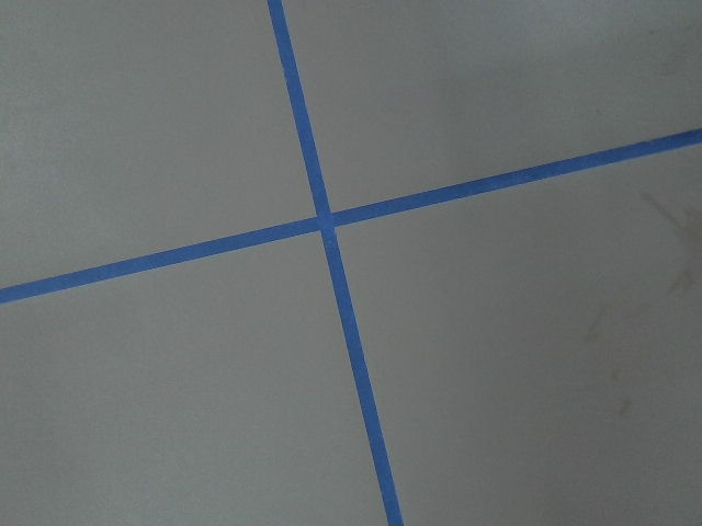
the surface at (502, 94) distance to camera ... 35.8 centimeters.
the surface at (663, 386) distance from lens ... 35.0 centimeters.
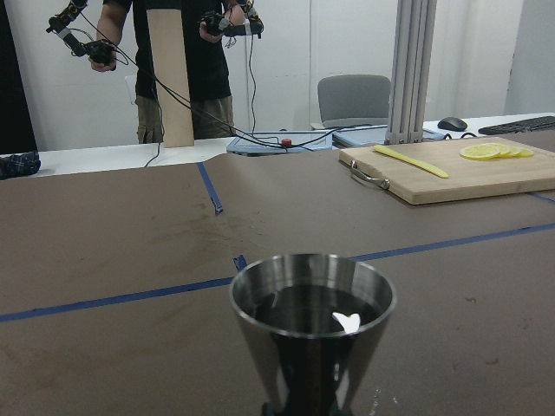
the surface at (102, 328) distance to camera ... 29.2 centimeters.
the surface at (350, 393) distance from lens ... 15.9 centimeters.
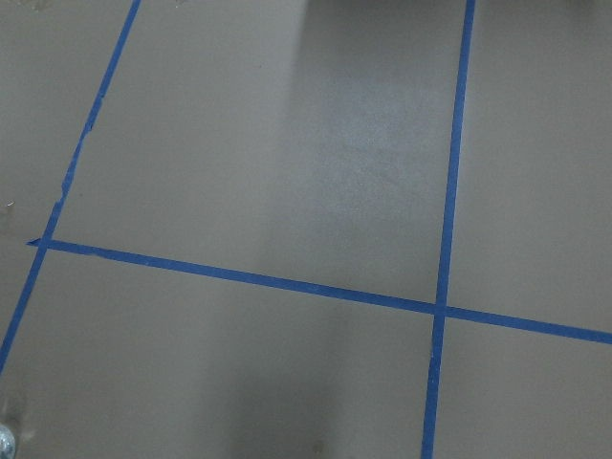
the surface at (533, 92) distance to camera ... 47.8 centimeters.
the surface at (497, 118) distance from lens ... 47.1 centimeters.
